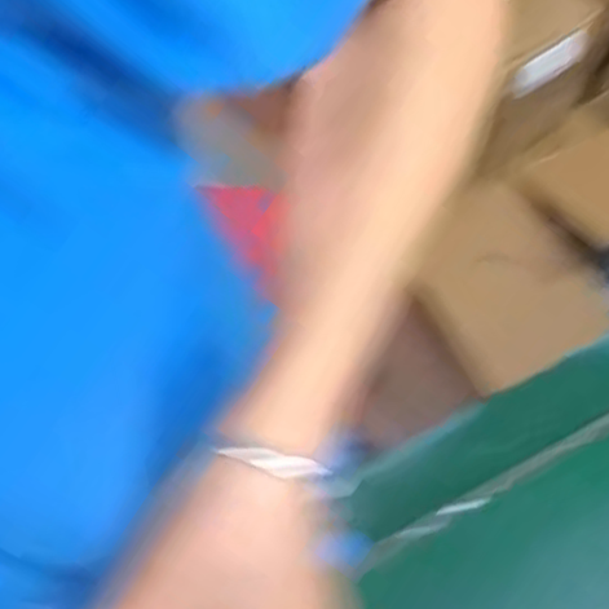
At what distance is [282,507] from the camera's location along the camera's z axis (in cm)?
26.3

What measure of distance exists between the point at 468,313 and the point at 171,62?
0.817m

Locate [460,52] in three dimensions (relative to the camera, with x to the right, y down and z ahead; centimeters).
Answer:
(5.4, -8.6, 30.1)

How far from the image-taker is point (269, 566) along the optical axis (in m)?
0.256

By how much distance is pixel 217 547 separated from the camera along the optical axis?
0.839 feet

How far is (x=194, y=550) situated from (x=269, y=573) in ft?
0.078

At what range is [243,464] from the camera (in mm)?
265

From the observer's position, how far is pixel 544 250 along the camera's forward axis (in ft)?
3.184

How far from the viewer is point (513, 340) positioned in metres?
0.949

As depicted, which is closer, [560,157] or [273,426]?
[273,426]

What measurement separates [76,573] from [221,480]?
0.162 feet

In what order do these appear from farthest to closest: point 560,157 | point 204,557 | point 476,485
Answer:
point 560,157
point 476,485
point 204,557

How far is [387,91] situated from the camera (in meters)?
0.300

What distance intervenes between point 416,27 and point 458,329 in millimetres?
686

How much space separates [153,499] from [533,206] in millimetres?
805

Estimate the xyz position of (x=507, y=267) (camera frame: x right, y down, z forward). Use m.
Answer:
(0.232, -0.042, 0.974)

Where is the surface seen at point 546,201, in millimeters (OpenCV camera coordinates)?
(277, -118, 980)

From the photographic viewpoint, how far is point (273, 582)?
25.4cm

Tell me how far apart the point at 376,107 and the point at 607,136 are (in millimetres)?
978

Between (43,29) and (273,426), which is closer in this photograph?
(43,29)

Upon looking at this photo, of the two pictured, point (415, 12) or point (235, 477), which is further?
point (415, 12)

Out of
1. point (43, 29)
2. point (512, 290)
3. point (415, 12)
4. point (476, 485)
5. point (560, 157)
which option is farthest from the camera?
point (560, 157)

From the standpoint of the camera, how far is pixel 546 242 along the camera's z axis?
3.187ft
